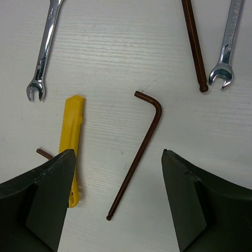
Prompt: How far is the spot at 91,110 from where the picture was taken? Round it. Write numbers in words.
Response: twenty-three centimetres

Prompt: what depth is the spot at 4,102 at
Round it. Write numbers in words.
Response: twenty-six centimetres

Prompt: The spot at 83,14: more than 40 centimetres from the lens or not? Reply YES or NO.
Response: NO

Prompt: Tell me the distance between the silver wrench near 45,47 and the straight dark key near 194,42. Round it. Write numbers in words.
Response: sixteen centimetres

Prompt: Let me know the depth of the straight dark key near 194,42. Round it. Write numbers in words.
Response: nineteen centimetres

Prompt: depth from camera for the silver wrench near 45,47
Round it. Write numbers in words.
Response: twenty-three centimetres

